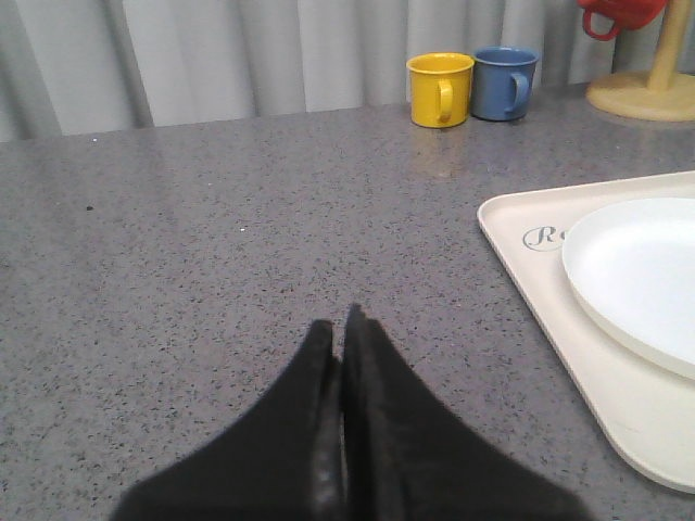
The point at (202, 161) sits 24 inches from the camera.
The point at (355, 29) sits 26 inches from the camera.
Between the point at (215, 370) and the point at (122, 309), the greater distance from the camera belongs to the point at (122, 309).
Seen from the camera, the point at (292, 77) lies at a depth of 27 inches.
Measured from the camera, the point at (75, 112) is 27 inches away.
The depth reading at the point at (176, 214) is 20 inches.
